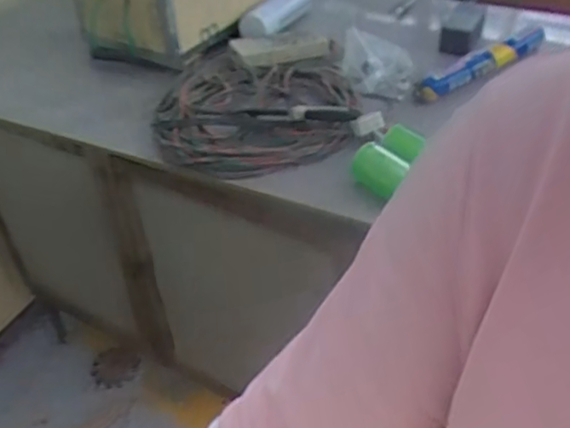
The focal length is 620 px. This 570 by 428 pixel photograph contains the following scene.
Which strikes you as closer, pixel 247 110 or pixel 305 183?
pixel 305 183

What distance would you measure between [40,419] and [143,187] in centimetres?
109.9

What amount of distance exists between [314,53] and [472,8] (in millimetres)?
288

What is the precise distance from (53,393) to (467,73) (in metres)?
1.485

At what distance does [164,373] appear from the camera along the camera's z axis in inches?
57.94

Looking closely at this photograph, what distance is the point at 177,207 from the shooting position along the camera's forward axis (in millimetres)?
972

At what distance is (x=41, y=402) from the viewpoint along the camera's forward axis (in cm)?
180.0

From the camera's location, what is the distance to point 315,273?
90.3 cm

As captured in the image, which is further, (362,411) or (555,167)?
(362,411)

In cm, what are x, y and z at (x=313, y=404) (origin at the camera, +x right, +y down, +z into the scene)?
(1.6, 10.3, 33.4)

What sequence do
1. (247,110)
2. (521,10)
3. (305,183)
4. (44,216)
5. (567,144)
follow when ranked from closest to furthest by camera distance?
(567,144), (305,183), (247,110), (521,10), (44,216)

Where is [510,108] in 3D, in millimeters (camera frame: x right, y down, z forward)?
(95, -44, 265)

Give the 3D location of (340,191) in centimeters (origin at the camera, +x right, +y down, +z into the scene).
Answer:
(7.9, -3.2, 88.8)

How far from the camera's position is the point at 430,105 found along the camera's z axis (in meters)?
0.940

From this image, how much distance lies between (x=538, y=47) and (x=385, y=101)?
333 millimetres

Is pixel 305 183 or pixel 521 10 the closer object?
pixel 305 183

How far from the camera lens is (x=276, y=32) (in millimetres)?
1151

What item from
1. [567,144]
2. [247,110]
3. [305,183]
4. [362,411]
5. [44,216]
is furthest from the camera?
[44,216]

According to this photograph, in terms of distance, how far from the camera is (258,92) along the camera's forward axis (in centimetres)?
101.8

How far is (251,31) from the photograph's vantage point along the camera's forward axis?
1109 millimetres

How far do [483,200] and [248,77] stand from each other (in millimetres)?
829

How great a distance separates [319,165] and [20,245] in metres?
0.930

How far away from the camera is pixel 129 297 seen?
1.424 meters
